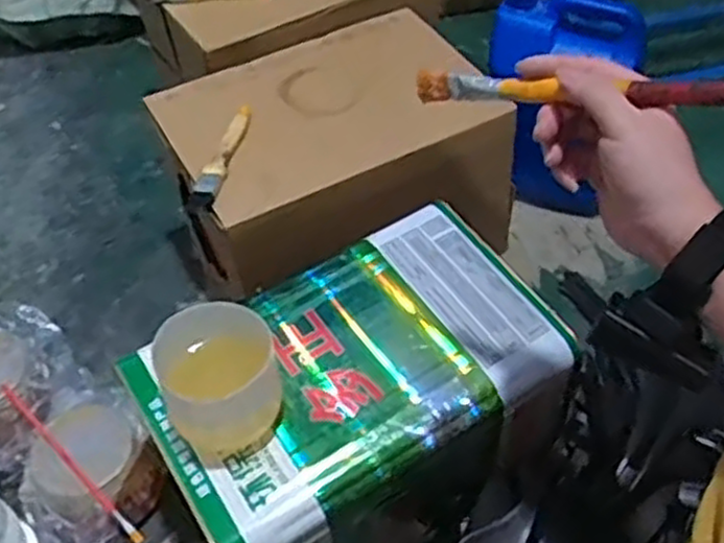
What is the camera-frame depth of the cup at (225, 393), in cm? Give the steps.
Edge pixels: (216, 301), (216, 464)
Actual size across the view ≈ 12.7 cm
Size in the image = 464 - 301 = 163 px
Focal length ≈ 790 px
Distance from the camera = focal length · actual size / size in the image = 790 · 12.7 / 163 = 61.6 cm
